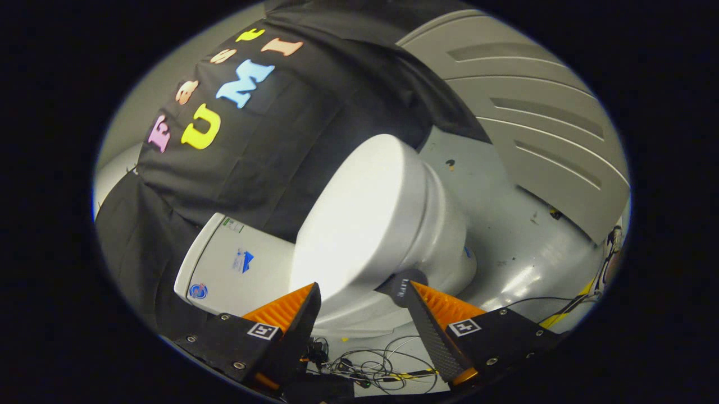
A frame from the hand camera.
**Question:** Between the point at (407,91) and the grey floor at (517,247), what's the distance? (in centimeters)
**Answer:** 102.6 cm

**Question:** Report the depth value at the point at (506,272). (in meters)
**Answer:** 0.361 m

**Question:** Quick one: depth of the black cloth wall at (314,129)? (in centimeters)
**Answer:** 87.5 cm

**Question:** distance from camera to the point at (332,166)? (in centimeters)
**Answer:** 99.2 cm

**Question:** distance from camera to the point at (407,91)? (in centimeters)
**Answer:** 82.8 cm

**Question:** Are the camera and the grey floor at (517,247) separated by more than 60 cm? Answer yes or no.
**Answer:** No

